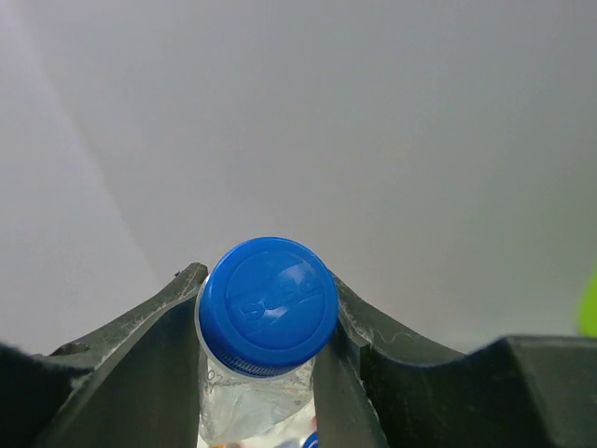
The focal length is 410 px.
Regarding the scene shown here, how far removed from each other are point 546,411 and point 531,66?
637 mm

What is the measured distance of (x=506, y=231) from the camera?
672 mm

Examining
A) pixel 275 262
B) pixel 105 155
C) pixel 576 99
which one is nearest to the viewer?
pixel 275 262

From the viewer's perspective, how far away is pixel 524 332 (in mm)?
751

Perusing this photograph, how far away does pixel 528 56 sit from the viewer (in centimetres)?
55.1

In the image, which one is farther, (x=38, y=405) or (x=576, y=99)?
(x=576, y=99)

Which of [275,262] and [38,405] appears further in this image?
[275,262]

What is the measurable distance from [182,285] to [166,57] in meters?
0.680

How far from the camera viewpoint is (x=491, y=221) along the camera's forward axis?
673 millimetres

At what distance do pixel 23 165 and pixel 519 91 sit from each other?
85.4 cm

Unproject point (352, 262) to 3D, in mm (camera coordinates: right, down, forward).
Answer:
(102, 75, 796)

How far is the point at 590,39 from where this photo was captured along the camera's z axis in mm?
525

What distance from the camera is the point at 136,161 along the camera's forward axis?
832mm

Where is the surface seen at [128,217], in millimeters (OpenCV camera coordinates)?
(-403, -14, 927)

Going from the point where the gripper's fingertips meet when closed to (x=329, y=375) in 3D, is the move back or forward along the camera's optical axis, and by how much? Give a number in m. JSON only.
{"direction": "back", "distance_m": 0.045}

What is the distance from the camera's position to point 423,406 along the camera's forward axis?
53 mm

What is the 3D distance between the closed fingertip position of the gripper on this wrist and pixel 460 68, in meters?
0.547

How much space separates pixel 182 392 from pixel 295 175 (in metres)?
0.656

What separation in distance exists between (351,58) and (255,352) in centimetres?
60.1

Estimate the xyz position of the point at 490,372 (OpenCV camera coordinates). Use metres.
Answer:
(0.017, 0.014, 0.038)

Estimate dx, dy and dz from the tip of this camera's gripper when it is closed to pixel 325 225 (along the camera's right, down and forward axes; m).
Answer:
(0.063, -0.015, 0.625)

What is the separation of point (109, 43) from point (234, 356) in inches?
29.73

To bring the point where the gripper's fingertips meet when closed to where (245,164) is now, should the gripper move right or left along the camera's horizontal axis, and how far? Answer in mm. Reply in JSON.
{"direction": "left", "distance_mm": 85}

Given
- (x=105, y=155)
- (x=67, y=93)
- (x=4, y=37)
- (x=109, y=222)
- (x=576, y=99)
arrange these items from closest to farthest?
1. (x=576, y=99)
2. (x=4, y=37)
3. (x=67, y=93)
4. (x=105, y=155)
5. (x=109, y=222)

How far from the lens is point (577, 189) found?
0.611 m

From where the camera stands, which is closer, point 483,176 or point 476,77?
point 476,77

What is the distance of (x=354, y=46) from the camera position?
0.604 meters
